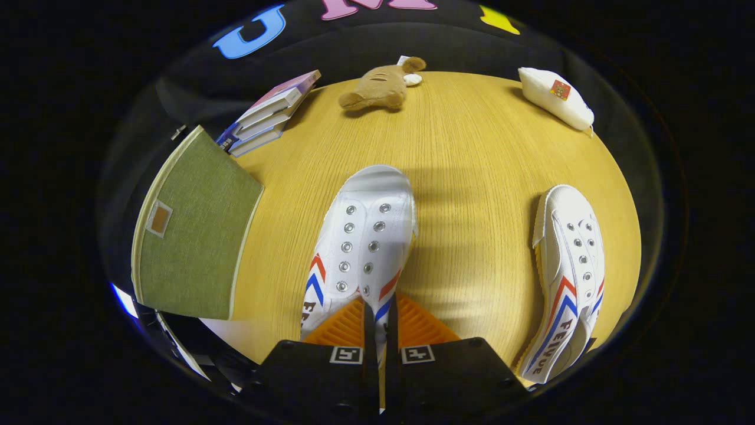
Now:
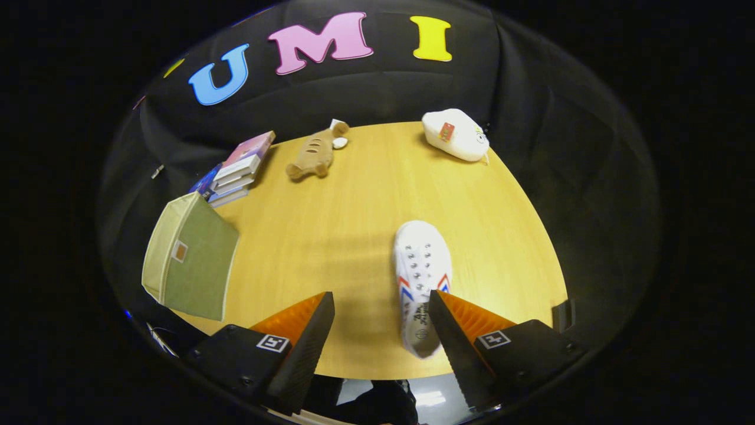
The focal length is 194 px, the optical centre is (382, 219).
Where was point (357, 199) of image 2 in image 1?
[457, 142]
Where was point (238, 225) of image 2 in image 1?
[263, 174]
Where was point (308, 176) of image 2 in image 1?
[372, 109]
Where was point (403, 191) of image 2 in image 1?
[520, 142]
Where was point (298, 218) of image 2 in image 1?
[359, 163]
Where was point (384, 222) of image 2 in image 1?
[504, 179]
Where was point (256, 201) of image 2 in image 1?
[291, 143]
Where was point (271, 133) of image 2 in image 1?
[316, 72]
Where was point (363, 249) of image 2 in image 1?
[481, 220]
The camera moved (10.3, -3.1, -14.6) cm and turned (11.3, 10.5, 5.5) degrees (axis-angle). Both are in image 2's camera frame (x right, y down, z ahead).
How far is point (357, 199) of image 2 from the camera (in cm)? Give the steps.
Same point in image 1: (457, 142)
Lens distortion: too large to triangulate
Depth by eye ≈ 41.5 cm
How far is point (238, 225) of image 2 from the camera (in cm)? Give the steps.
Same point in image 1: (263, 174)
Lens distortion: too large to triangulate
Depth by eye ≈ 41.9 cm
